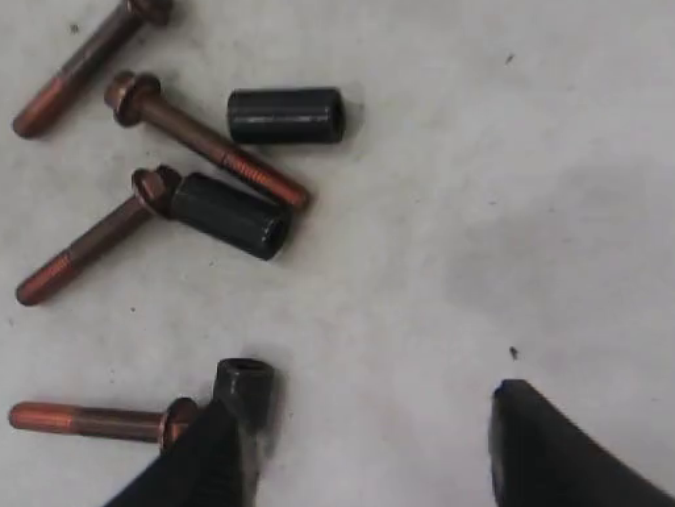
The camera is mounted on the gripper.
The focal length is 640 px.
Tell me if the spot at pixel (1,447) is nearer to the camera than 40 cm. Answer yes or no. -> yes
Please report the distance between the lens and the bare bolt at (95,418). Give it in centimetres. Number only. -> 20.7
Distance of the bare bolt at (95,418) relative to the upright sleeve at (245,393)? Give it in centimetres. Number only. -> 5.2
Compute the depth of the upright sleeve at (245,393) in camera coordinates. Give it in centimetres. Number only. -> 19.2
